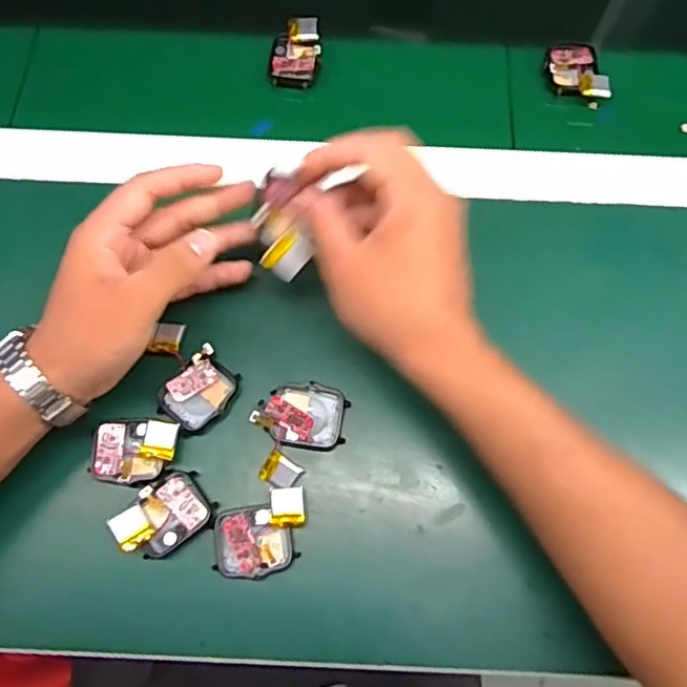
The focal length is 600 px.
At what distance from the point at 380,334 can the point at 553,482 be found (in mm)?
109

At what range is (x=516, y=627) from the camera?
0.335 m

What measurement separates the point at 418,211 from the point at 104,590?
0.932 ft

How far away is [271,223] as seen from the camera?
1.128 ft

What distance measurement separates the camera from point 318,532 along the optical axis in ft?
1.157

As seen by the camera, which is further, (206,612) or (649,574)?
(206,612)

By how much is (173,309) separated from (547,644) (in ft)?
0.969

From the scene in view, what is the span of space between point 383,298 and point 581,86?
262 millimetres

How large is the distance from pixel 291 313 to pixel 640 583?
24.8 cm

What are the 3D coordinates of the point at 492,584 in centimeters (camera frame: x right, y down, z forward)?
(8.6, 13.9, 34.3)

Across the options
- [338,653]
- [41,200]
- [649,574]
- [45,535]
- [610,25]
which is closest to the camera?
[649,574]

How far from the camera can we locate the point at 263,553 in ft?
1.120

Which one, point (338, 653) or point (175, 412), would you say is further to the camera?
point (175, 412)

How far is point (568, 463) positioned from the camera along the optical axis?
0.926ft

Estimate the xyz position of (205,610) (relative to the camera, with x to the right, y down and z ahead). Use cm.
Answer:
(-7.9, 15.4, 34.2)

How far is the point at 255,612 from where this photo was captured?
0.340m

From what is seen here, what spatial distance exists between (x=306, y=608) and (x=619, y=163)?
36.5 centimetres

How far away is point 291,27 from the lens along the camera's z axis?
44.5 cm

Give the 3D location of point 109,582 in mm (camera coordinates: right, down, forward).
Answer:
(-140, 143, 356)

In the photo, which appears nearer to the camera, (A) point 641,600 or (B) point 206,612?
(A) point 641,600

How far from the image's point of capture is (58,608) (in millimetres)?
348

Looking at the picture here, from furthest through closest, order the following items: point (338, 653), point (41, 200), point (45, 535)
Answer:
point (41, 200) > point (45, 535) > point (338, 653)

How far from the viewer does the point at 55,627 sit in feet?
1.127
